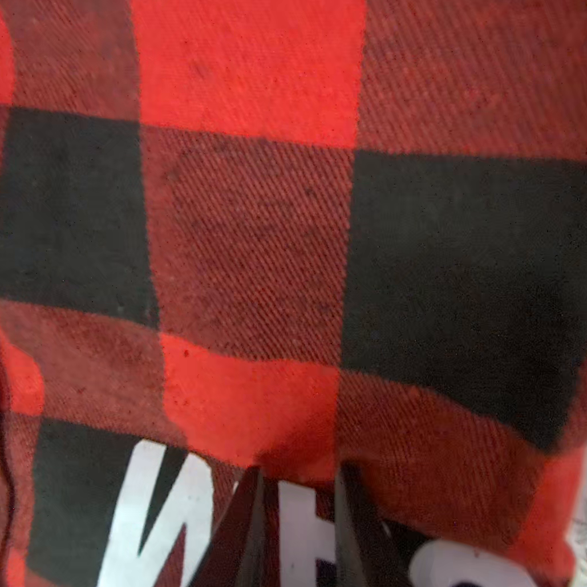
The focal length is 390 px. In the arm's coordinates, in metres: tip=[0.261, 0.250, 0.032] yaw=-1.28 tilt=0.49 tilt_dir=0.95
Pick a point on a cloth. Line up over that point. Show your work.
Cloth: pixel (244, 202)
Going straight down, the gripper lands at: (304, 472)
Offset right in the image ≈ -0.010 m
Offset up in the image ≈ 0.066 m
Image right, in the arm's axes = (cos(yaw), sin(yaw)) = (cos(-1.28), sin(-1.28)) = (0.287, -0.958)
Image up, in the arm's axes = (-sin(yaw), cos(yaw)) = (0.958, 0.287)
Move = offset right × image right + offset up × image up = -0.010 × (0.287, -0.958) + 0.066 × (0.958, 0.287) = (0.060, 0.029) m
Target = tip + move = (0.261, 0.250) + (0.060, 0.029) = (0.321, 0.279) m
Distance to move = √(0.060² + 0.029²) = 0.067 m
Already lined up (within 0.02 m)? 0.067 ≥ 0.02, so no
